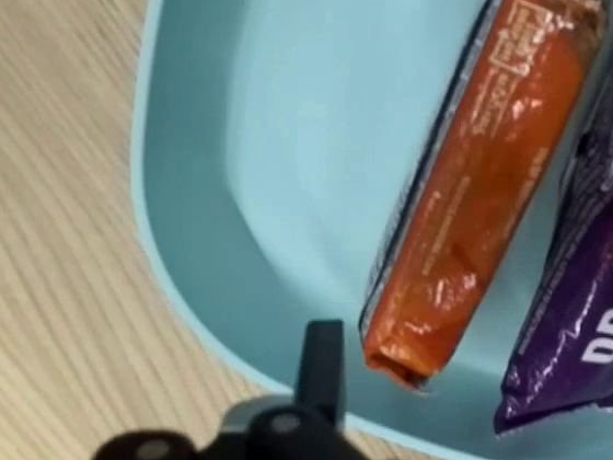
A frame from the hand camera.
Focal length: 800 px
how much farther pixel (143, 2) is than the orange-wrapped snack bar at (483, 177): 0.05 m
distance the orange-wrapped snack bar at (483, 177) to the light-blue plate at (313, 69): 0.07 m
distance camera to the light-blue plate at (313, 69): 0.22 m
